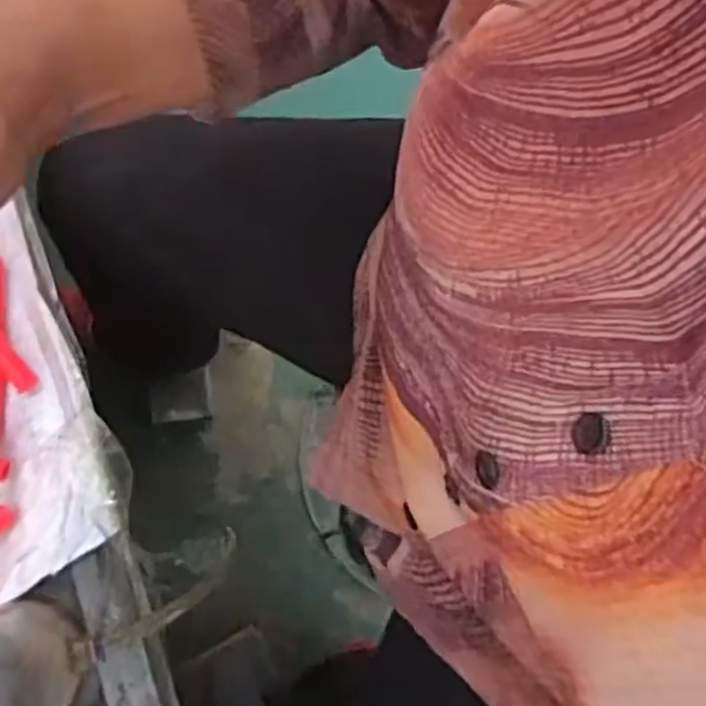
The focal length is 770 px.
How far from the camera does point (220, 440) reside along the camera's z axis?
0.958 meters

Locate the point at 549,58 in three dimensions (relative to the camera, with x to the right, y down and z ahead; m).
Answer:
(0.056, -0.087, 0.224)

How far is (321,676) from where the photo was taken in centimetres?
82.0

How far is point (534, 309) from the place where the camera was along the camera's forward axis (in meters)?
0.255

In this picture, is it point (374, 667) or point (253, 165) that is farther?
point (374, 667)

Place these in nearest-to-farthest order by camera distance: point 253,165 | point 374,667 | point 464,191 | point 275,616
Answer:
point 464,191 < point 253,165 < point 374,667 < point 275,616

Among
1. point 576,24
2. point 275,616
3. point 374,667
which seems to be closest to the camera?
point 576,24

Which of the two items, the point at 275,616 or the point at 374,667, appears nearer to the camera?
the point at 374,667

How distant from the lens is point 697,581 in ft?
0.700

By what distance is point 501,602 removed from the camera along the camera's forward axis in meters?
0.322

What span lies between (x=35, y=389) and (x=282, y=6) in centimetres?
25.3

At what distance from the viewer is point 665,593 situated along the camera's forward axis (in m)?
0.222

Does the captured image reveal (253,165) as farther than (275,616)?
No

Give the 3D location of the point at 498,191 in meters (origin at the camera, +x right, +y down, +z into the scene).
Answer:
(0.045, -0.054, 0.252)

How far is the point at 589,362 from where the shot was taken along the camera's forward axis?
0.245 m

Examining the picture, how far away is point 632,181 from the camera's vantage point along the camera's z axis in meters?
0.218

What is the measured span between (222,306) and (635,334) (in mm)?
344

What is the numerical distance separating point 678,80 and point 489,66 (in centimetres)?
5.9

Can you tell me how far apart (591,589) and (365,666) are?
625 mm

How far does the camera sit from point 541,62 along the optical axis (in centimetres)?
22.6

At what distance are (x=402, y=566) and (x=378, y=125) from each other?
292mm

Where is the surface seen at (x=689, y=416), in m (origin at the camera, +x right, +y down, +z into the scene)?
(0.083, 0.013, 0.215)
